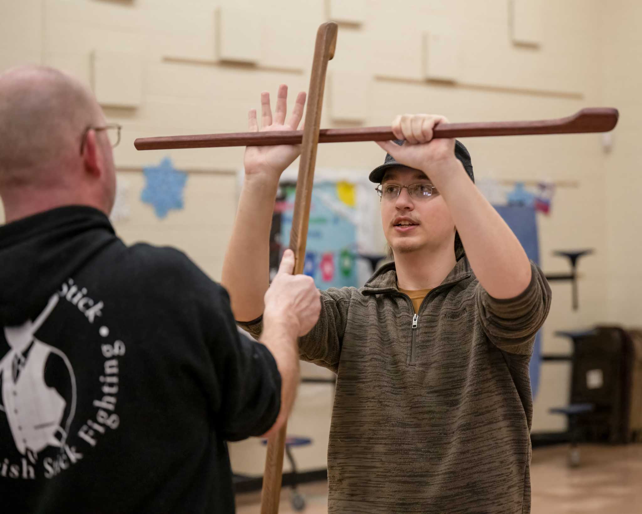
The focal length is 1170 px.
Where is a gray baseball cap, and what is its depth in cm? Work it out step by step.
Location: (392, 163)
Endpoints: (370, 171), (469, 157)
Span in pixels = sqrt((469 - 370)^2 + (171 - 157)^2) = 100 px
True span ≈ 21.1 cm
Distance = focal length * true span / span in pixels = 1170 * 21.1 / 100 = 246.9 cm
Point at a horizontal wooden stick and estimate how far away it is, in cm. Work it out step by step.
Location: (384, 134)
Endpoints: (134, 142), (615, 123)
Span in pixels = sqrt((615 - 134)^2 + (142 - 123)^2) = 481 px
True span ≈ 90.0 cm
Distance = focal length * true span / span in pixels = 1170 * 90.0 / 481 = 218.9 cm
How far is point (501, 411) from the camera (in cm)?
229.2
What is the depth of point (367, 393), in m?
2.361
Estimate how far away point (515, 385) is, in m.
2.345
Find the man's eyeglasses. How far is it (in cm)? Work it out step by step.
Location: (411, 188)
Endpoints: (376, 191), (436, 191)
Span in pixels = 436 - 376 = 60 px
True span ≈ 12.7 cm
Distance = focal length * true span / span in pixels = 1170 * 12.7 / 60 = 247.7 cm
